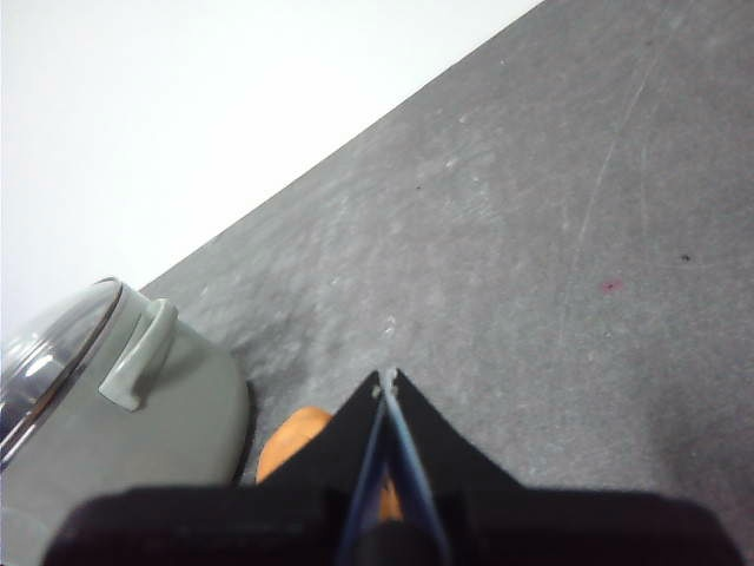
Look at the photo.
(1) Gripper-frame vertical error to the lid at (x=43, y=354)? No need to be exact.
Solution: Shift 15 centimeters down.
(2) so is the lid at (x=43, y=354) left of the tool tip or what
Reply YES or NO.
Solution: YES.
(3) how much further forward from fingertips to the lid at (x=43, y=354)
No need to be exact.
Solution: 28 centimeters more.
